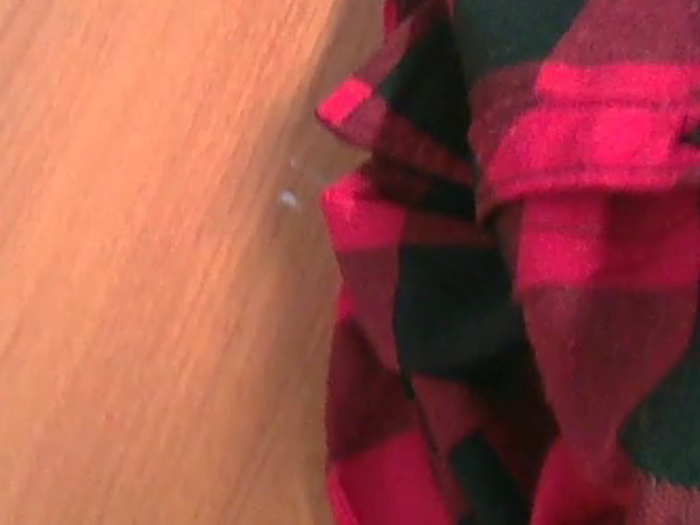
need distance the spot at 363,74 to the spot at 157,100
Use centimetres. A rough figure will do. Approx. 9 cm.
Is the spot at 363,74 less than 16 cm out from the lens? Nope.
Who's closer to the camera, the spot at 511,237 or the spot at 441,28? The spot at 511,237.
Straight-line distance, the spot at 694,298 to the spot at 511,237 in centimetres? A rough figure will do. Approx. 4 cm.
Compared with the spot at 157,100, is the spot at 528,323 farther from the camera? Nope.
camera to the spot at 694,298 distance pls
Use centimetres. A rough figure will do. Approx. 14 cm.
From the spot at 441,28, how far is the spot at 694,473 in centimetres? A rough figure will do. Approx. 15 cm.
